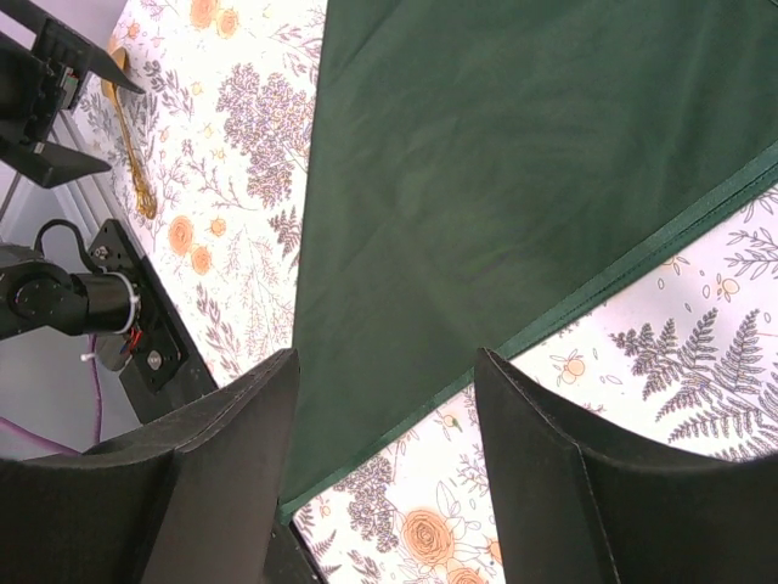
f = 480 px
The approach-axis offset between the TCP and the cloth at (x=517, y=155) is 0.183 m.
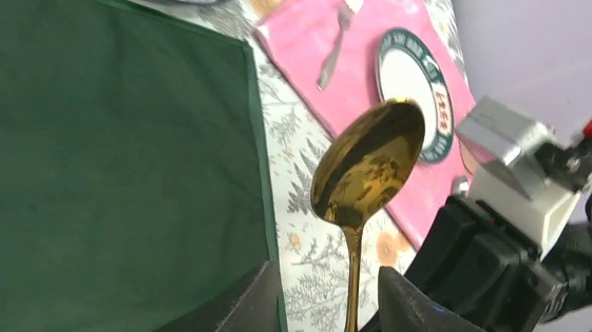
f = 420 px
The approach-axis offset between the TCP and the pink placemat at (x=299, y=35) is 0.367 m.
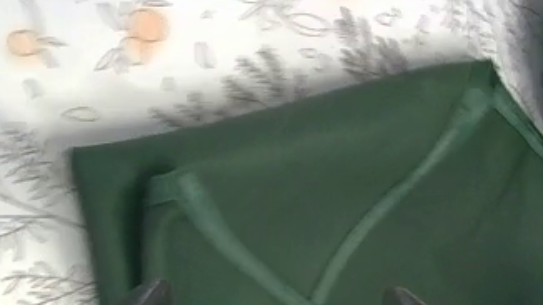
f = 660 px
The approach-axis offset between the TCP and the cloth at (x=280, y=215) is 0.098 m.
